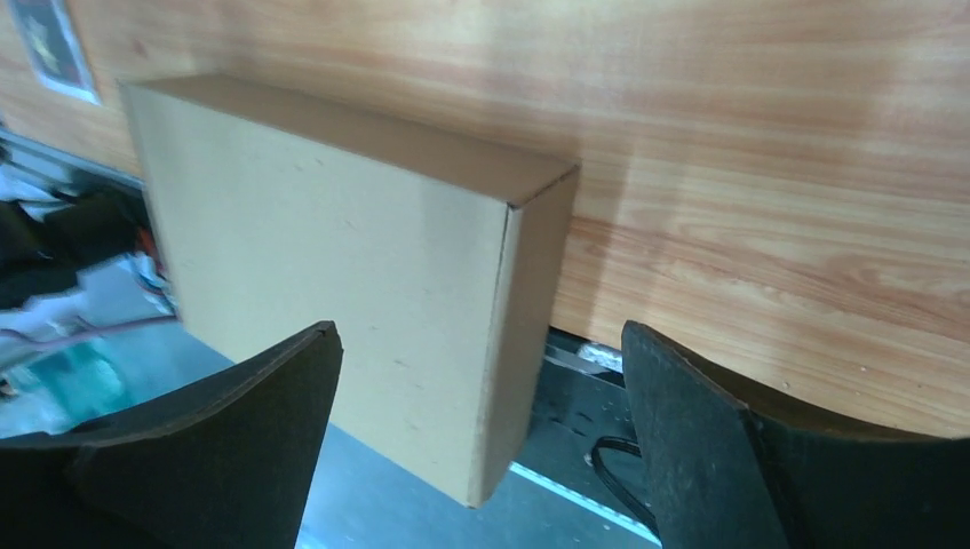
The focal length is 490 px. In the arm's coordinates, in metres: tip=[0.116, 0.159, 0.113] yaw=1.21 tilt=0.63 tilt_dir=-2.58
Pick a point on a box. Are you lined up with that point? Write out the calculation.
Box: at (332, 263)
Spot straight below the gripper: (586, 210)
Gap right in the image ≈ -0.105 m
Gap up in the image ≈ -0.026 m
Image right, in the arm's axes = (cos(yaw), sin(yaw)) = (cos(1.21), sin(1.21)) = (0.353, 0.936)
Image up, in the arm's axes = (-sin(yaw), cos(yaw)) = (-0.936, 0.353)
Move = gap right × image right + gap up × image up = -0.105 × (0.353, 0.936) + (-0.026) × (-0.936, 0.353) = (-0.013, -0.107) m
Target = tip + move = (0.116, 0.159) + (-0.013, -0.107) = (0.103, 0.052) m
Distance to move = √((-0.013)² + (-0.107)²) = 0.108 m
Lined up (within 0.02 m)? 0.108 ≥ 0.02, so no
